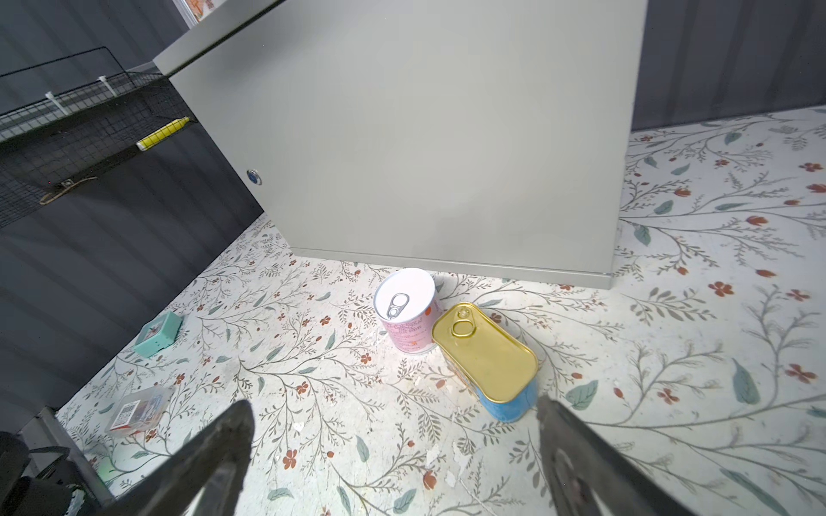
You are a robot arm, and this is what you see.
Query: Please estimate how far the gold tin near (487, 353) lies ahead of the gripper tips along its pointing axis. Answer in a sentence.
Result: Along the gripper's pointing direction, the gold tin near (487, 353) lies ahead of the fingertips by 13.2 centimetres.
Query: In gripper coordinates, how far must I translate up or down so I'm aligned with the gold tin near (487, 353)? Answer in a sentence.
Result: The up/down move of the end effector in its own frame that lines it up with the gold tin near (487, 353) is 10.8 centimetres down.
